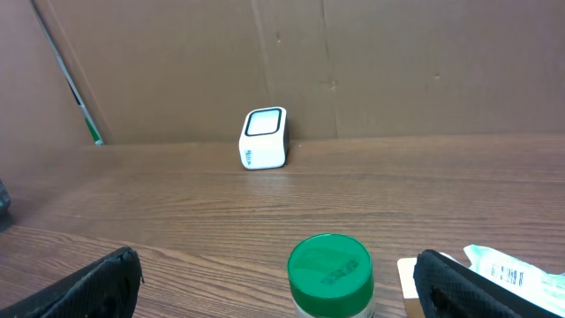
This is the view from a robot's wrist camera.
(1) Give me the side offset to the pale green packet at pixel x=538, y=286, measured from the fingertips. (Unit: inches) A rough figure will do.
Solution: right: 7
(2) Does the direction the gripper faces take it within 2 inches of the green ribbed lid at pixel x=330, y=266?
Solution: No.
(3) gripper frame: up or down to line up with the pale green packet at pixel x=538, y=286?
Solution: down
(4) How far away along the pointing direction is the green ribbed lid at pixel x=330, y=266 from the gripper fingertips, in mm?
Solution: 93
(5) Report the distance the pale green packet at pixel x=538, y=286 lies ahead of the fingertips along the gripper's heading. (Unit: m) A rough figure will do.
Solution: 0.08
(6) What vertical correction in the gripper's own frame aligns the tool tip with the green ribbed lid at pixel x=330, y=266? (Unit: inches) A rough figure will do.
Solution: down: 4
